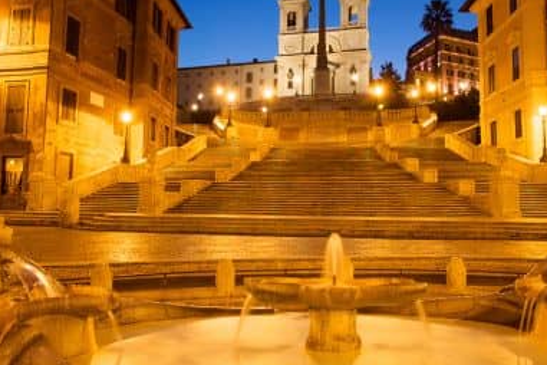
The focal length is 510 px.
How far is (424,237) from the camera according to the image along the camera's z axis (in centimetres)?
1431

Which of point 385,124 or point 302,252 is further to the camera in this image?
point 385,124

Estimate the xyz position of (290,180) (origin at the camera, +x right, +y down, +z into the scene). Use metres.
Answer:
(0.76, -0.09, 22.30)

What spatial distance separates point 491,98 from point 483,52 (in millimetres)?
4119

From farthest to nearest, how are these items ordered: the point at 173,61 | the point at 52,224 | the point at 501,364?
the point at 173,61
the point at 52,224
the point at 501,364

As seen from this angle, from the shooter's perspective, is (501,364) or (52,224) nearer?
(501,364)

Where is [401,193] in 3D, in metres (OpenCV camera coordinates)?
(5.01, 0.42, 19.87)

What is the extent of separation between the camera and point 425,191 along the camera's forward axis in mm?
19738

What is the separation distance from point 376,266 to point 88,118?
25284 mm

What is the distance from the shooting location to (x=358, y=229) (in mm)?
15070

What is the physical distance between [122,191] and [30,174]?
524 cm

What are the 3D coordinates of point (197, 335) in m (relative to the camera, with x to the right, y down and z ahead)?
(-0.84, 1.69, 5.64)

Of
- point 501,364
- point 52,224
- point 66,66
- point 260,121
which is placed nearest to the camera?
point 501,364

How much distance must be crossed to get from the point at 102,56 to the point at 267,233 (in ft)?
68.1

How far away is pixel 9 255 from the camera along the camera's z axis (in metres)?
4.12

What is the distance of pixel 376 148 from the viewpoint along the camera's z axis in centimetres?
2727

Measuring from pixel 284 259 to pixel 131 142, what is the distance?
2737 cm

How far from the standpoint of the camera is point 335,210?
743 inches

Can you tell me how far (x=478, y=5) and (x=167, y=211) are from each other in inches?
1139

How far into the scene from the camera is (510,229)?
47.2ft

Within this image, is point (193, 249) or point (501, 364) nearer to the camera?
point (501, 364)

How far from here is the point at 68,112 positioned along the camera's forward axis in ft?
91.3

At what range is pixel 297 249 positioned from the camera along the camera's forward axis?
441 inches
